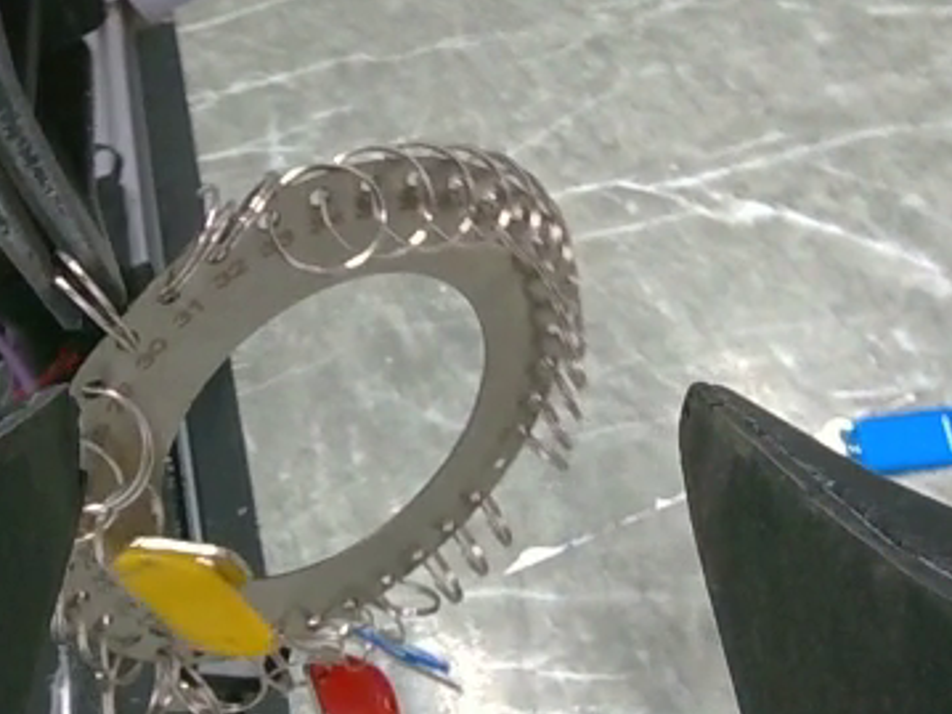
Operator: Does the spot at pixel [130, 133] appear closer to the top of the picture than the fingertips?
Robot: Yes.
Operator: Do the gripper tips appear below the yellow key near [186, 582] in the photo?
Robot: No.
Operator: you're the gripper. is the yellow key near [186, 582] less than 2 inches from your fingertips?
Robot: No.
